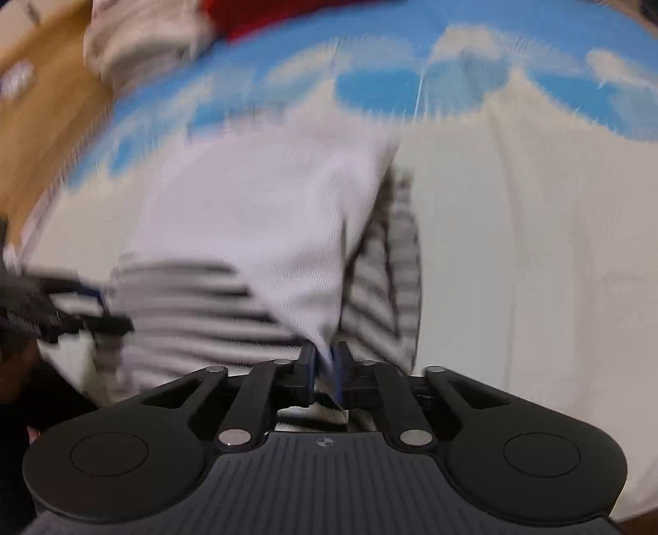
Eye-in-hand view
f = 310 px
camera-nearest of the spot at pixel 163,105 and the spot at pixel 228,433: the spot at pixel 228,433
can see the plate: nope
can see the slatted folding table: nope
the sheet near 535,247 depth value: 201 mm
